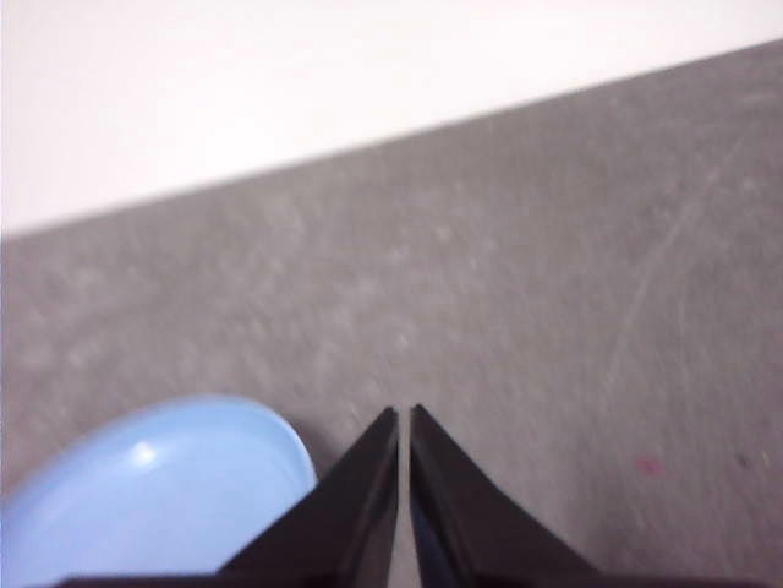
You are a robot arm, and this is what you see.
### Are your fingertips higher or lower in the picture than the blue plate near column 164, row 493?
higher

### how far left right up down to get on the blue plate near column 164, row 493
left 13.1 centimeters / down 14.2 centimeters

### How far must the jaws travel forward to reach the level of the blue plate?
14.2 centimeters

